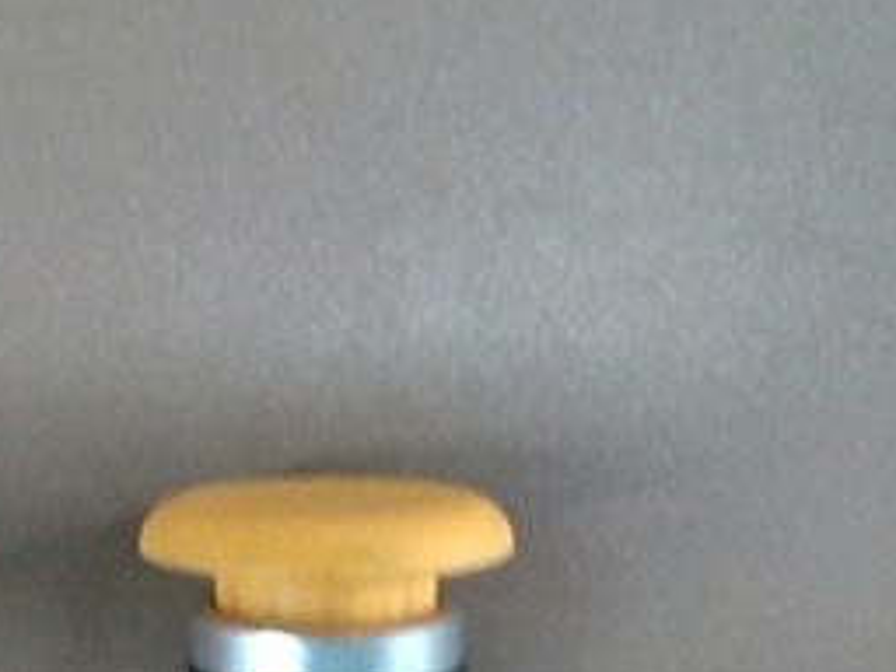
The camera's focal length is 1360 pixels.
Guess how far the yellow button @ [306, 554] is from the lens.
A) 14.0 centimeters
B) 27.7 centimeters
A)
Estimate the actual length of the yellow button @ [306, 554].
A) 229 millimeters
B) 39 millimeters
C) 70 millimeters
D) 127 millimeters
B)
